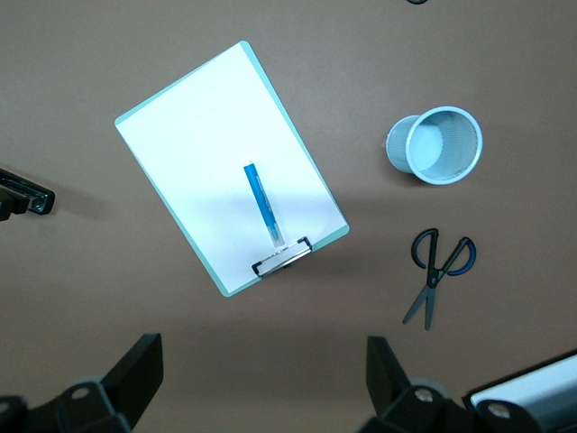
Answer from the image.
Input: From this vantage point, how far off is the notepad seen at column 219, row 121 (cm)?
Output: 49.5cm
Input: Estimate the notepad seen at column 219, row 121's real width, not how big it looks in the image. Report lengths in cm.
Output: 22.0cm
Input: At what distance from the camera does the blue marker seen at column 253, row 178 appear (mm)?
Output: 497mm
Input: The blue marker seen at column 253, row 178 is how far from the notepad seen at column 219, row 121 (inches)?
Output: 3.7in
